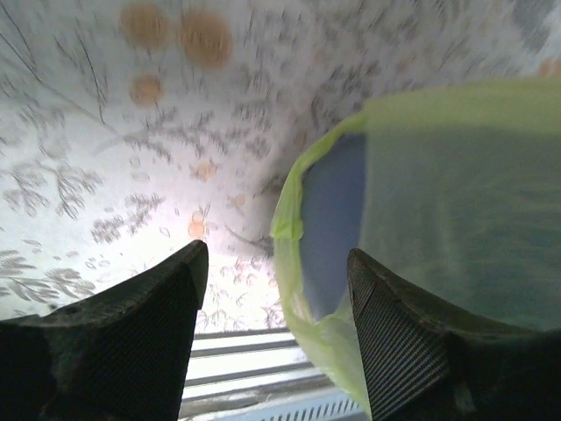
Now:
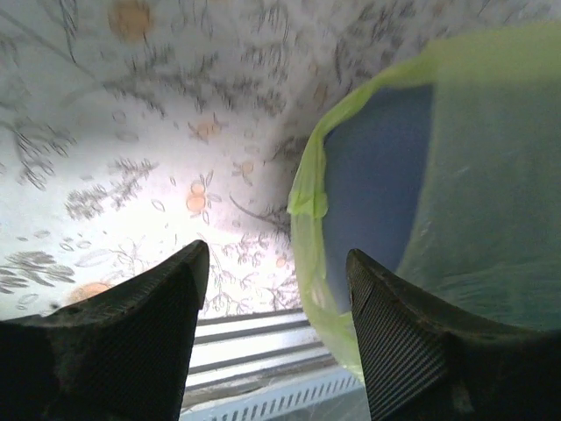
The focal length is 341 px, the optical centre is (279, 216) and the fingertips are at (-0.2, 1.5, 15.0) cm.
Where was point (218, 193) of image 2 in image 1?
[215, 222]
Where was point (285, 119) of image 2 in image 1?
[270, 160]
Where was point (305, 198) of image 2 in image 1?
[285, 223]
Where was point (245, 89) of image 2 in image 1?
[236, 138]
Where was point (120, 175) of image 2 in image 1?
[134, 208]
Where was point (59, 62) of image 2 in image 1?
[92, 124]
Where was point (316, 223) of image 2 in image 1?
[294, 244]
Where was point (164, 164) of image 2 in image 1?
[170, 198]
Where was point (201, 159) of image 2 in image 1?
[200, 194]
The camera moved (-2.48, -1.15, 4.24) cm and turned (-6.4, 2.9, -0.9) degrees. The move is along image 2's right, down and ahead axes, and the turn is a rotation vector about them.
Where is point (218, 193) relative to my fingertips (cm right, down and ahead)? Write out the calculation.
In image 1: (215, 222)
Lens distortion: small
Without the rotation = (215, 222) rotated by (6.4, -2.9, 0.9) degrees = (197, 183)
Disparity in x = 197 - 218 = -21 px
Pixels from centre = 197 - 279 = -82 px
Depth = (focal length * move right - pixels from centre * move ahead) / disparity = (341 * (-2.48) - (-82) * 4.24) / (-21) = (-845.68 - (-347.68)) / (-21) = -498 / (-21) = 23.7 cm
Right of the camera = (x - centre x) * depth / focal length = (218 - 279) * 23.7 / 341 = -4.2 cm
Down from the camera = (y - centre y) * depth / focal length = (193 - 216) * 23.7 / 341 = -1.6 cm
From the fingertips = (right, down, depth) - fingertips = (-4.2, -1.6, 23.7) - (-0.2, 1.5, 15.0) = (-4.0, -3.1, 8.7) cm
Is that point where the fingertips would close? no
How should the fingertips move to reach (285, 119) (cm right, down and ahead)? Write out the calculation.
In image 1: (270, 160)
Lens distortion: small
Without the rotation = (270, 160) rotated by (6.4, -2.9, 0.9) degrees = (253, 119)
Disparity in x = 253 - 285 = -32 px
Pixels from centre = 253 - 279 = -26 px
Depth = (focal length * move right - pixels from centre * move ahead) / disparity = (341 * (-2.48) - (-26) * 4.24) / (-32) = (-845.68 - (-110.24)) / (-32) = -735.44 / (-32) = 23.0 cm
Right of the camera = (x - centre x) * depth / focal length = (285 - 279) * 23.0 / 341 = 0.4 cm
Down from the camera = (y - centre y) * depth / focal length = (119 - 216) * 23.0 / 341 = -6.5 cm
From the fingertips = (right, down, depth) - fingertips = (0.4, -6.5, 23.0) - (-0.2, 1.5, 15.0) = (0.6, -8.0, 8.0) cm
Is that point where the fingertips would close? no
